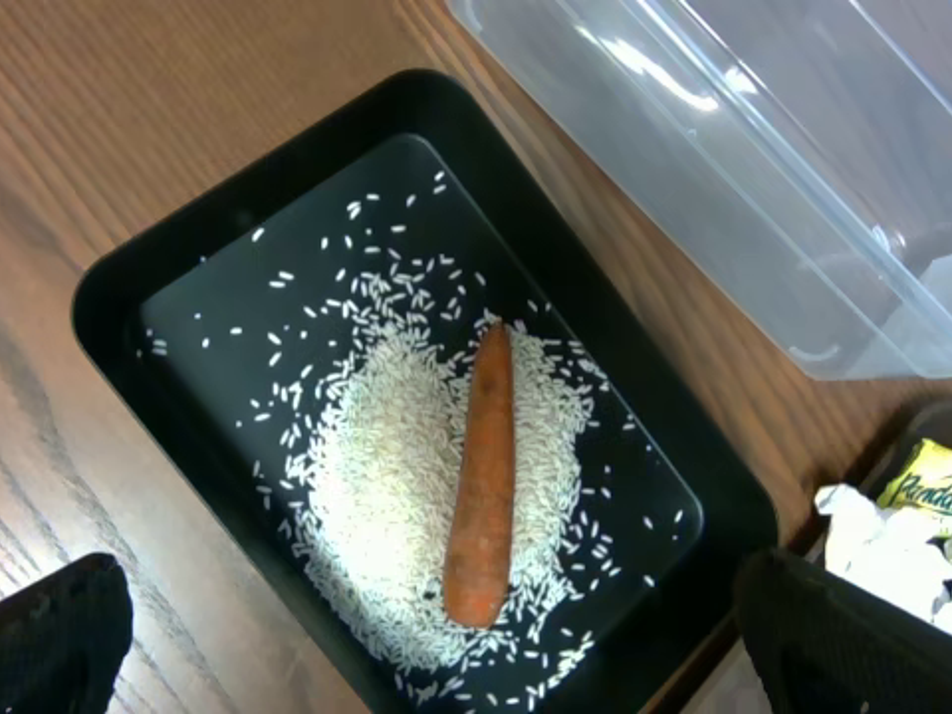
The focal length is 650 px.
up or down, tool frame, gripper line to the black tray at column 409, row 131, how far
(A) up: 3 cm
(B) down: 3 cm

A

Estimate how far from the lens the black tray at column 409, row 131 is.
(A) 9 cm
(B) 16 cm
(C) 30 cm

C

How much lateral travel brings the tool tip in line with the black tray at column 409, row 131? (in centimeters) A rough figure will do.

left: 1 cm

